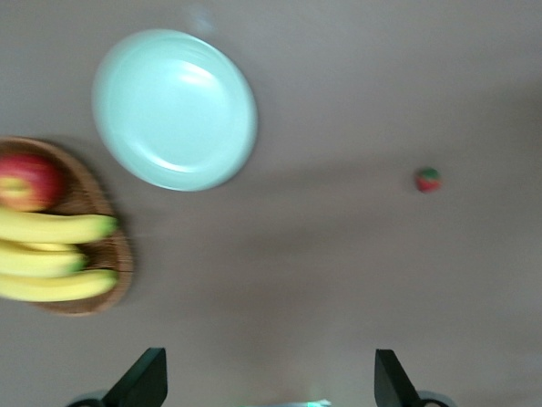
Q: moving the gripper right: does that increase its distance from the strawberry located at x=427, y=179?
A: no
Q: Is the plate located at x=174, y=109 currently to the left of your hand?
A: yes
Q: Is a 50 centimeters forward movement of the gripper going to overshoot the plate located at x=174, y=109 with the fingertips?
A: yes
Q: Would a 50 centimeters forward shift leave the gripper's fingertips short of the strawberry located at x=427, y=179?
A: no
Q: In the camera frame, which vertical direction should the end effector take to avoid the plate located at x=174, y=109: down or up?
A: down
Q: Relative to the strawberry located at x=427, y=179, is the plate located at x=174, y=109 up or down in the image?
A: up
